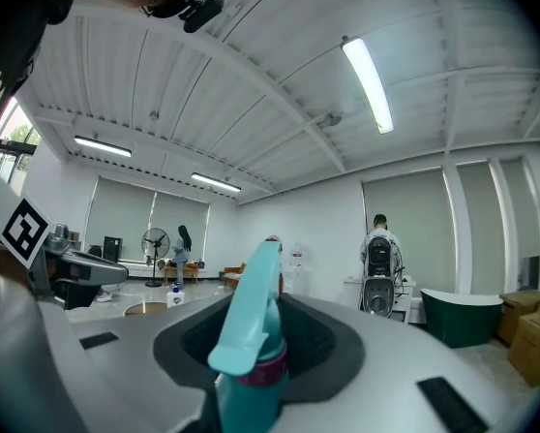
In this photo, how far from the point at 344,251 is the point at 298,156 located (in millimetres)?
1900

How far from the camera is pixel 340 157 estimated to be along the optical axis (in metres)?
2.341

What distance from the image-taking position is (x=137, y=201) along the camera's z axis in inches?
119.82

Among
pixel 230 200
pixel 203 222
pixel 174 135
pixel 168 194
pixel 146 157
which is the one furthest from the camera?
pixel 230 200

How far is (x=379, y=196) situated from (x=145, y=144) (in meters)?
4.058

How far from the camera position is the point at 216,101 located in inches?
58.09

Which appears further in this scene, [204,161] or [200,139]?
[204,161]

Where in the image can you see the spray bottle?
[251, 339]

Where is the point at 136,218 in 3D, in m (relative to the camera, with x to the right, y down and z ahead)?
(-3.452, 0.010, 2.982)

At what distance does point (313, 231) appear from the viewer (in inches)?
116.06

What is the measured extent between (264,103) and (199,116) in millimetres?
908

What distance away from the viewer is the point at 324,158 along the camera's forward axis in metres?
2.540

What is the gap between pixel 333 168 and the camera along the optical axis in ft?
8.836

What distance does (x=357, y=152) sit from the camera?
2.245m

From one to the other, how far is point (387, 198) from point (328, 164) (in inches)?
49.15

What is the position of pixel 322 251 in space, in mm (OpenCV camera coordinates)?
(1028, 669, 2713)

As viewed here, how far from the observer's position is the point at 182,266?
3019 millimetres

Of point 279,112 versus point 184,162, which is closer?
point 279,112
